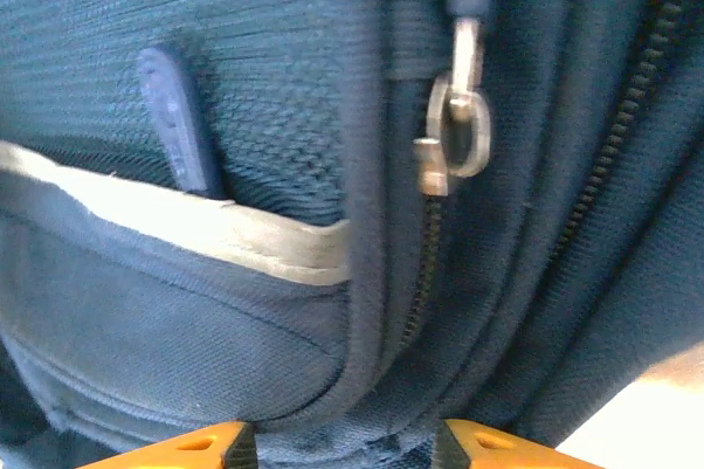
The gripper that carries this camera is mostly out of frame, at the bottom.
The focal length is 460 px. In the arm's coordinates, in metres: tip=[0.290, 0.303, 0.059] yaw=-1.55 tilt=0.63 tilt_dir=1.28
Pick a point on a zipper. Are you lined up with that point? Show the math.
Zipper: pixel (455, 91)
Spot straight below the gripper: (352, 451)
Error right in the image ≈ 0.018 m
Error up in the image ≈ 0.068 m
Image right, in the arm's axes = (cos(yaw), sin(yaw)) = (cos(-1.55), sin(-1.55)) = (0.021, -1.000)
Image up, in the arm's axes = (-sin(yaw), cos(yaw)) = (1.000, 0.021)
Move = error right × image right + error up × image up = 0.018 × (0.021, -1.000) + 0.068 × (1.000, 0.021) = (0.068, -0.017) m
Goal = tip + move = (0.290, 0.303) + (0.068, -0.017) = (0.358, 0.286) m
Length of the move = √(0.068² + (-0.017)²) = 0.070 m
Lined up (within 0.02 m)? 0.070 ≥ 0.02, so no
